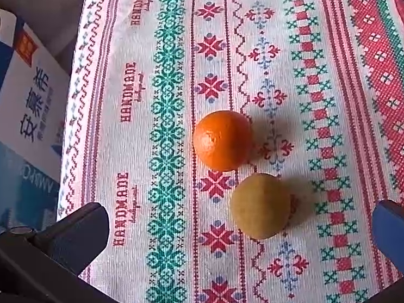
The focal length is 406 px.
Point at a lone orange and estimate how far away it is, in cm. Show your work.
Location: (222, 140)
Opposite edges: (217, 111), (228, 171)
Span in pixels = √((228 - 217)² + (171 - 111)²) = 61 px
True span ≈ 3.0 cm
Distance = focal length × true span / span in pixels = 406 × 3.0 / 61 = 20.0 cm
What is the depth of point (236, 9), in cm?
26.3
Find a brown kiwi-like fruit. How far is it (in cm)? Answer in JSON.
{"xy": [260, 205], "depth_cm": 17.7}
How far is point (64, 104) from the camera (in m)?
0.53
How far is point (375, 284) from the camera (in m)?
0.17
